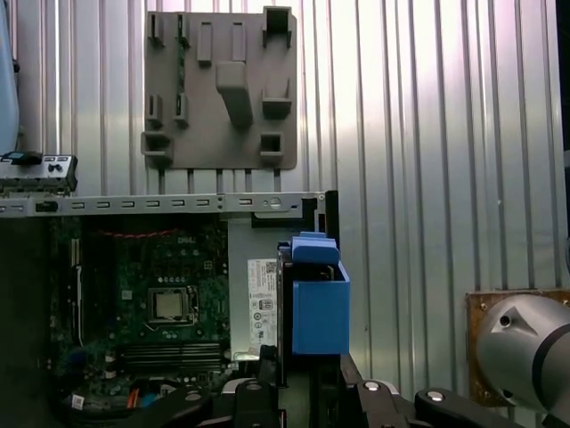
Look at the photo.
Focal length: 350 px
> Checking: how far is the point at (x=170, y=63) from my camera right now (inches)? No need to be exact. Just the number.
19
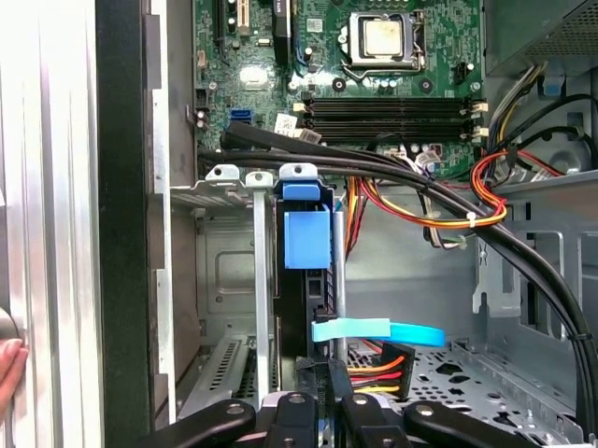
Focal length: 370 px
> Checking: how far is the point at (x=234, y=16) from my camera right now (inches)? No need to be exact. Just the number.
12
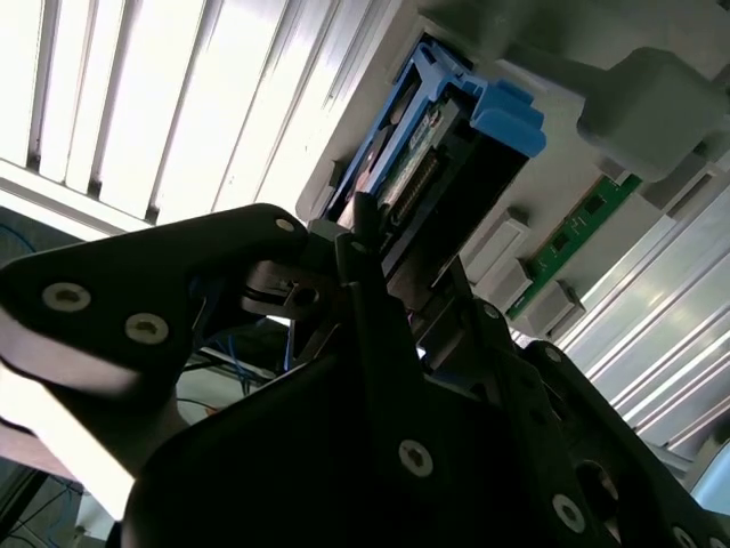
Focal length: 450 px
> Checking: how far is the point at (x=583, y=407) from my camera right now (inches)? No need to be exact. Just the number.
4
